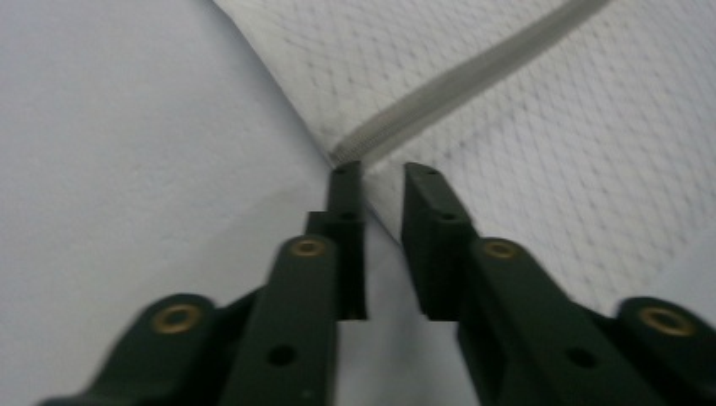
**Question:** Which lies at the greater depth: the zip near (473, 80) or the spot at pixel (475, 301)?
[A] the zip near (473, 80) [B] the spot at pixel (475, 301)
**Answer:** [A]

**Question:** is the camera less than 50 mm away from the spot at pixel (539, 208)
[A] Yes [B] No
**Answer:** [B]

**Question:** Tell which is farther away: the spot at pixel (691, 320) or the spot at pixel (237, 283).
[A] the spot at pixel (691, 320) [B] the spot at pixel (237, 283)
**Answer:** [B]

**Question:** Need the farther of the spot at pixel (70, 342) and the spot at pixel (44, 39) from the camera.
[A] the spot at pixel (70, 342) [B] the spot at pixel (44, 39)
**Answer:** [B]

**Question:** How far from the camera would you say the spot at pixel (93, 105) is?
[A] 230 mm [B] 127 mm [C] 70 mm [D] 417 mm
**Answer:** [B]

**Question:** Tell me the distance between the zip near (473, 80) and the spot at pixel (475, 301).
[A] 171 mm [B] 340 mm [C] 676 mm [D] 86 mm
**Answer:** [D]

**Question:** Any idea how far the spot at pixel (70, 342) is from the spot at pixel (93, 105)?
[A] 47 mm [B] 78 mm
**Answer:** [B]

